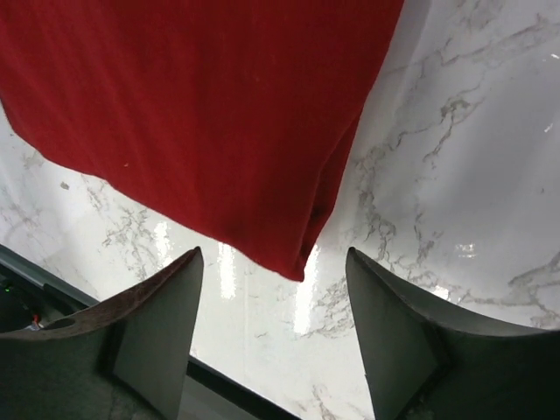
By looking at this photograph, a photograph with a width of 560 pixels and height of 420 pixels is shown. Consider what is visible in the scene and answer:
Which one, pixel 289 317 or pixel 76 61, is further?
pixel 289 317

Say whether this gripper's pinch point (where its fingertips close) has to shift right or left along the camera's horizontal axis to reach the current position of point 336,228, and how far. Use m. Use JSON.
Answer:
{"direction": "right", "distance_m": 0.029}

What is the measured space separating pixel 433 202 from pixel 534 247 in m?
0.04

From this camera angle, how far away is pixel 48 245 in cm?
34.0

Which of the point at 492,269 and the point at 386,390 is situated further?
the point at 492,269

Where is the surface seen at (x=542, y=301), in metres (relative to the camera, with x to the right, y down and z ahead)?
(0.103, 0.035, 0.132)

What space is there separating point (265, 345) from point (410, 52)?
20.0cm

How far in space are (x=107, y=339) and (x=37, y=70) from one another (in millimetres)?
177

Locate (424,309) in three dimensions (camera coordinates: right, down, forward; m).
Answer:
(0.036, 0.024, 0.083)

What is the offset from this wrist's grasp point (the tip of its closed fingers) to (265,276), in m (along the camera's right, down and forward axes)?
(-0.006, 0.018, 0.054)

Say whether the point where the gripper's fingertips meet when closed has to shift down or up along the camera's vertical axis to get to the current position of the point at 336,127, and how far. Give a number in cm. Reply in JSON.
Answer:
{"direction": "up", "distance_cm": 5.2}

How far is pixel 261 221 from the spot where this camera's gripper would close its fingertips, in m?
0.02

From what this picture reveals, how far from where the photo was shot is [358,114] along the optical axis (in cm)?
12.6

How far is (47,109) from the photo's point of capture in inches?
7.51

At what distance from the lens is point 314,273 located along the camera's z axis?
0.601ft

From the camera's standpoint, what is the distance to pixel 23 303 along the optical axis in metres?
0.41

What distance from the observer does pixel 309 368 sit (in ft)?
0.75

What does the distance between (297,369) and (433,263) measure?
5.33 inches

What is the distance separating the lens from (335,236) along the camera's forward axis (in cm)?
16.5

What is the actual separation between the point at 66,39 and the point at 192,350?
0.25 m

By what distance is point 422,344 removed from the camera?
7.2 cm

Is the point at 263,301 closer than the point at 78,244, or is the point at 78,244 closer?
the point at 263,301

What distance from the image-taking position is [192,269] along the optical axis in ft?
0.42

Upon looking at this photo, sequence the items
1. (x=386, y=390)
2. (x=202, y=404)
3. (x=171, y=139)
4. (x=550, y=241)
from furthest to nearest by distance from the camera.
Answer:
(x=202, y=404), (x=171, y=139), (x=550, y=241), (x=386, y=390)

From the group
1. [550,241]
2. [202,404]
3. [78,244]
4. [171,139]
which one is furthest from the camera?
[202,404]

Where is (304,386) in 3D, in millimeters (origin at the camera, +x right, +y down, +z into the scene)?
(19, 124, 240)

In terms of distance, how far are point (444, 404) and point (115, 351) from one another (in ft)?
0.22
